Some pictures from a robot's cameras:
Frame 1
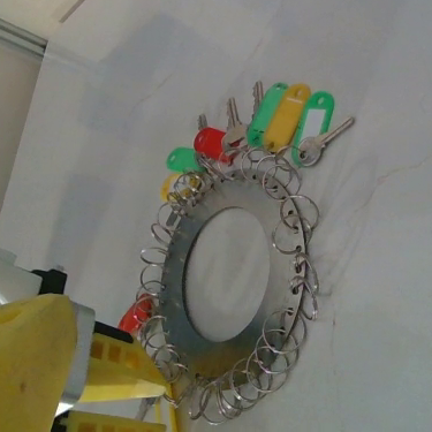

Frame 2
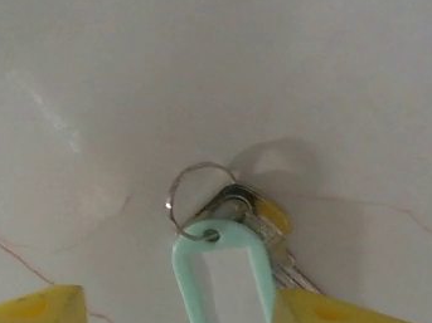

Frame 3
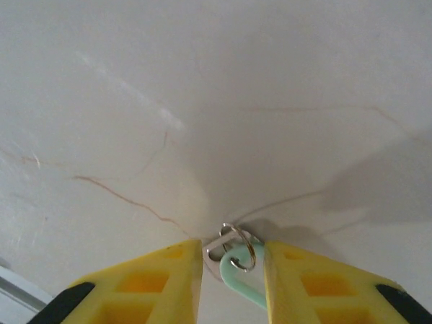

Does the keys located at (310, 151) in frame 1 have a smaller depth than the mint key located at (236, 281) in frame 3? No
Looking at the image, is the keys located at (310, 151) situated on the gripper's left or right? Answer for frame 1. Right
